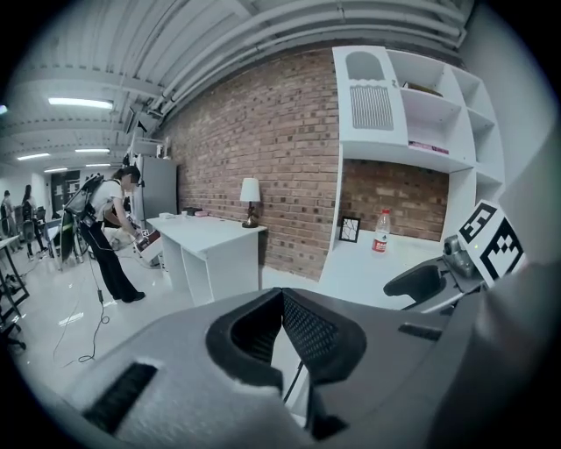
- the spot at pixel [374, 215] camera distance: 29 in.
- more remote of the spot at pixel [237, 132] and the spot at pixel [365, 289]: The spot at pixel [237, 132].
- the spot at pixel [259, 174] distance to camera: 42 in.
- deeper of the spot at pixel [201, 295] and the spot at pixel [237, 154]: The spot at pixel [237, 154].
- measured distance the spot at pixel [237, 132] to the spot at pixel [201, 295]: 59 in.
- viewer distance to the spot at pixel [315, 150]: 33 in.
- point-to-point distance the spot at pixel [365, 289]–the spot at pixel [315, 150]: 34 in.
